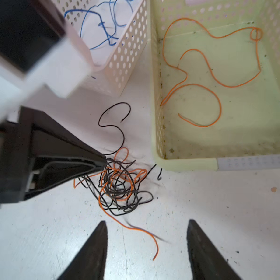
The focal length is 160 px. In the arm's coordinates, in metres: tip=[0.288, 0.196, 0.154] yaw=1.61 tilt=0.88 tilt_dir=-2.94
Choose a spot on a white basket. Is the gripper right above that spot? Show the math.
White basket: pixel (125, 61)
Spot straight below the gripper: (162, 217)
Offset right in the image ≈ -0.048 m
Offset up in the image ≈ 0.237 m
Image right, in the arm's axes = (cos(yaw), sin(yaw)) = (cos(1.61), sin(1.61)) = (-0.039, 0.999)
Image up, in the arm's axes = (-sin(yaw), cos(yaw)) = (-0.999, -0.039)
Move = offset right · image right + offset up · image up = -0.048 · (-0.039, 0.999) + 0.237 · (-0.999, -0.039) = (-0.235, -0.057) m
New position = tip + move = (0.288, 0.196) + (-0.235, -0.057) = (0.053, 0.139) m
Distance to move = √((-0.235)² + (-0.057)²) = 0.242 m
Lined up (within 0.02 m)? 0.242 ≥ 0.02, so no
